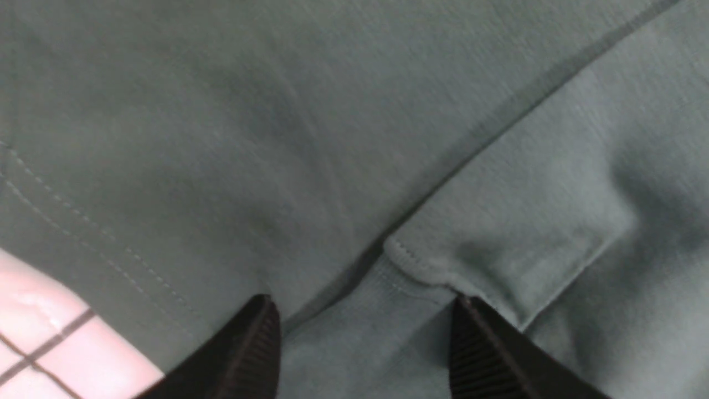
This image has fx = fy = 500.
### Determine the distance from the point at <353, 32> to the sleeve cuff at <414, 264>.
Around 5 centimetres, point to point.

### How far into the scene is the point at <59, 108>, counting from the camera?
The point at <59, 108> sits about 11 centimetres away.

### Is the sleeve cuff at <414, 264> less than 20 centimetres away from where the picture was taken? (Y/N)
Y

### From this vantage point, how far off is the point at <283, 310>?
It's about 13 centimetres away.

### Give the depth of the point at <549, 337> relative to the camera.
The camera is 12 centimetres from the point at <549, 337>.

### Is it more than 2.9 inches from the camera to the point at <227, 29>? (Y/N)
Y

